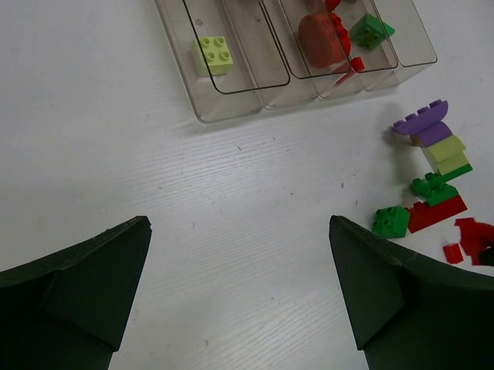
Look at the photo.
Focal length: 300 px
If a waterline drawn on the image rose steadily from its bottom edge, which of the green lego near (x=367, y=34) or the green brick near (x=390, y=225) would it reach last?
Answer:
The green lego.
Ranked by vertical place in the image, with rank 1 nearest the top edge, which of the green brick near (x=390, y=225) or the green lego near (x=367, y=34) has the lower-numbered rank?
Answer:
The green lego.
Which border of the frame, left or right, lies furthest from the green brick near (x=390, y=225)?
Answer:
Left.
